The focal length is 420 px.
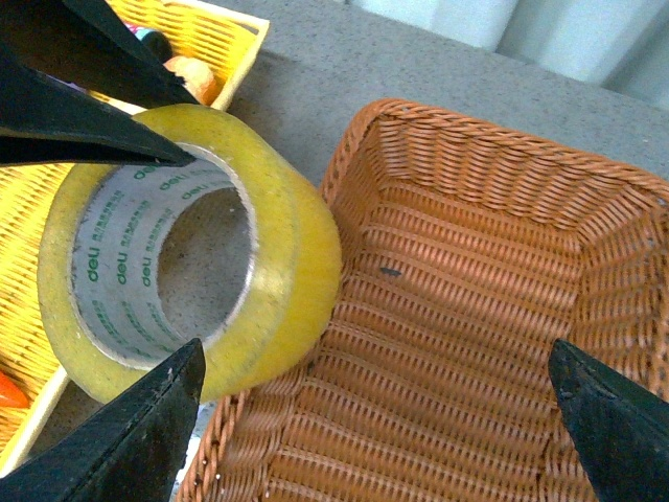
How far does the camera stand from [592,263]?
1.033 ft

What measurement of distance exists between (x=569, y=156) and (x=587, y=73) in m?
0.164

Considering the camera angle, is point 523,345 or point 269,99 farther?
point 269,99

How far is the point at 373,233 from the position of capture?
1.076ft

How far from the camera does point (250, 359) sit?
0.131 metres

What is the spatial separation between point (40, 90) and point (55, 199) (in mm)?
69

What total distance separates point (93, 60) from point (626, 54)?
1.400 ft

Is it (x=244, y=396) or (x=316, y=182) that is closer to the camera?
(x=244, y=396)

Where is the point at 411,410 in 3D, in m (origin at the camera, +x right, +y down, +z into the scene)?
(0.051, 0.104, 0.280)

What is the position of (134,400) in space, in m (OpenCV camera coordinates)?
(-0.038, 0.027, 0.078)

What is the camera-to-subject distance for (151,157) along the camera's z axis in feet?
0.486

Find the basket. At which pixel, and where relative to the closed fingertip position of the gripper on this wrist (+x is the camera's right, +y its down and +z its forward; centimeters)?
(481, 314), offset (9.9, 2.0, 20.3)

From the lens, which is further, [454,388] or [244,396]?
[454,388]

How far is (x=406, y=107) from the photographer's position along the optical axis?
306 millimetres

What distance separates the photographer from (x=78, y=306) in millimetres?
153

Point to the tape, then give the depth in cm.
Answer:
[281,261], 13.3 cm

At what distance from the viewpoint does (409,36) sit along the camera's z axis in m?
0.418

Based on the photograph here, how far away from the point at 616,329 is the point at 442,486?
15.3 centimetres

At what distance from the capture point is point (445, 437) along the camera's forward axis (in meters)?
0.273
